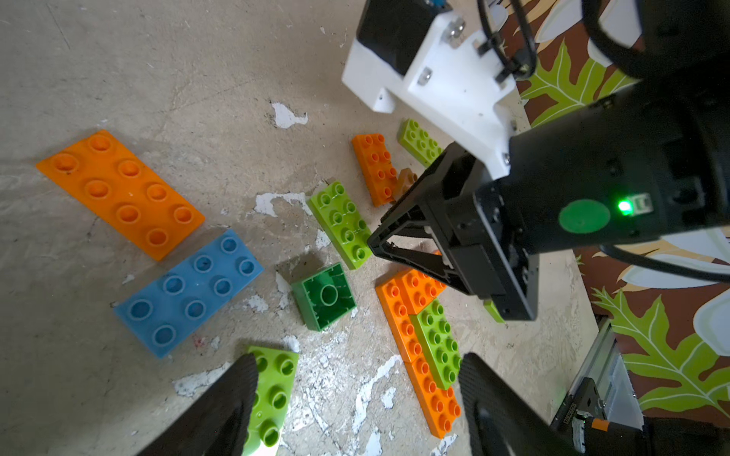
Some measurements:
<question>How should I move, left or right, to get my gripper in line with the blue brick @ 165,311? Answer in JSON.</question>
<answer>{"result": "left"}</answer>
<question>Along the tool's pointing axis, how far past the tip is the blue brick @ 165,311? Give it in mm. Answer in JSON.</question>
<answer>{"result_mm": 35}</answer>
